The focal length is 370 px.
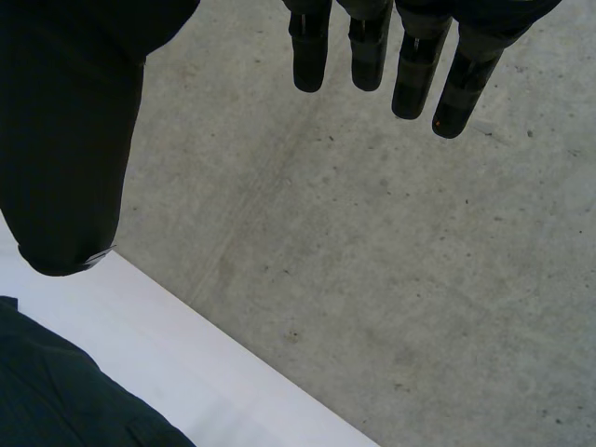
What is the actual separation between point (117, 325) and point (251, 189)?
332 mm

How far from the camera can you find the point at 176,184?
0.75 metres

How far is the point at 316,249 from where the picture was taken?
684mm

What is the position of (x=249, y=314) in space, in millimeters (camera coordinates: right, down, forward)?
(-88, 181, 708)

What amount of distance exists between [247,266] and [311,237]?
13.8 cm

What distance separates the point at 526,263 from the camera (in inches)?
23.86

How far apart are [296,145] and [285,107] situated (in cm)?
7.9

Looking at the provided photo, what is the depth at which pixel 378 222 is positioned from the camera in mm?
661

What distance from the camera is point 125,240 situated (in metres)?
0.77

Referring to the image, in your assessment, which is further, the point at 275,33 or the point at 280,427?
the point at 275,33

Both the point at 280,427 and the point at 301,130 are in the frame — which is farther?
the point at 301,130

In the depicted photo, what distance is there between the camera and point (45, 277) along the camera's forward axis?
21.42 inches

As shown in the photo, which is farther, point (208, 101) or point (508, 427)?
point (208, 101)

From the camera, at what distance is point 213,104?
740 millimetres

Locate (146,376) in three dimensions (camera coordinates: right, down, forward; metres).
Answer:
(-0.189, 0.200, 0.466)

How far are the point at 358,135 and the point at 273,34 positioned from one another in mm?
267

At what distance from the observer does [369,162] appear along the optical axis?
0.67 m

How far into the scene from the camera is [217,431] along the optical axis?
0.45 metres

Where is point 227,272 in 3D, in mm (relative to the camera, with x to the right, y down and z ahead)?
(-131, 102, 720)

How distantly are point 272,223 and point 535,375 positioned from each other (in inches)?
20.25

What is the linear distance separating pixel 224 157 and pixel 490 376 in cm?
61.9
